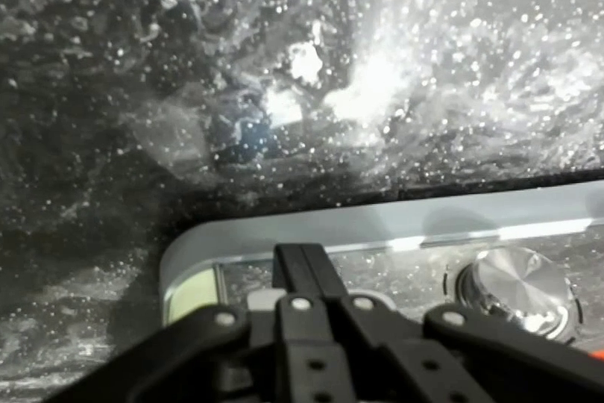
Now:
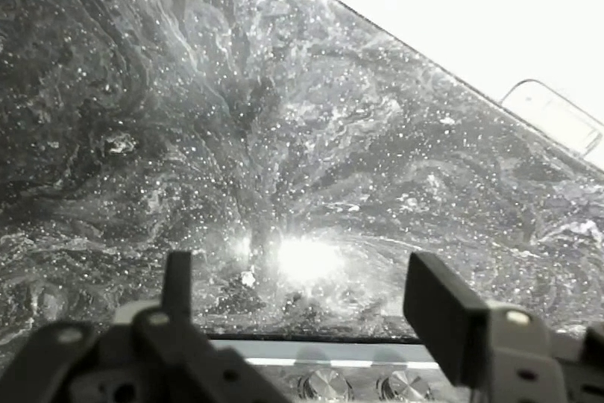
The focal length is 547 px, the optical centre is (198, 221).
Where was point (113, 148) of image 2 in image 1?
out of view
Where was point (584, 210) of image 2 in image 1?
out of view
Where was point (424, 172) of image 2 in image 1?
out of view
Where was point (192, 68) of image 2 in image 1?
out of view
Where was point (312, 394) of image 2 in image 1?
[482, 308]
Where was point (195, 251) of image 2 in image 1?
out of view
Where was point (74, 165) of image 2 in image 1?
out of view
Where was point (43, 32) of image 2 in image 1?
out of view
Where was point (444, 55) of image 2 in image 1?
out of view
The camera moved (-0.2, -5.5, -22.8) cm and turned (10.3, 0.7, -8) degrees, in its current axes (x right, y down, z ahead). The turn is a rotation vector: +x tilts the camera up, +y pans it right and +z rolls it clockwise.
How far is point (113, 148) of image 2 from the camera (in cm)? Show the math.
Match in image 1: out of view, so can't triangulate
Depth by eye ≈ 33.5 cm
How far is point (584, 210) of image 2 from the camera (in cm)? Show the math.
Match in image 1: out of view, so can't triangulate
Depth by eye ≈ 37.1 cm
